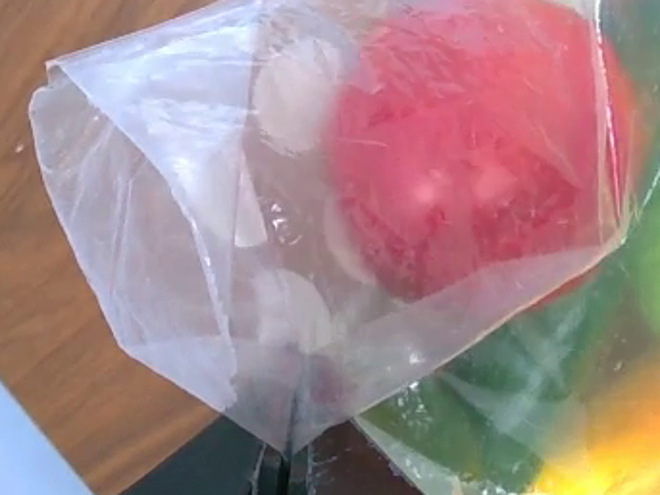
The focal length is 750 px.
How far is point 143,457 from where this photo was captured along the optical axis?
1.235 ft

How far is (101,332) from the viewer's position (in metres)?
0.357

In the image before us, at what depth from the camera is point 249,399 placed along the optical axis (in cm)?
11.4

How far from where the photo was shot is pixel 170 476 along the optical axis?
86 mm

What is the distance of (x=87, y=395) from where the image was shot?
0.373 metres

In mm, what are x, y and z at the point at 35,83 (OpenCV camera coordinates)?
(-126, -70, 321)

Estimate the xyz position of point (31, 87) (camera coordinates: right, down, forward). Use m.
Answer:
(-0.128, -0.069, 0.322)

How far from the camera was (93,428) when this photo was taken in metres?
0.378

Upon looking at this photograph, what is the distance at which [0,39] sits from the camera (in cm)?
31.8

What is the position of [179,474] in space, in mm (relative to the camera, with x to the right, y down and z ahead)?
(-17, 26, 86)

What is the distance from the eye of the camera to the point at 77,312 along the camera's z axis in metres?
0.356

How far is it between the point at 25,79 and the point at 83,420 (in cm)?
16.9

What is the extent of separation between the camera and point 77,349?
36.4 centimetres
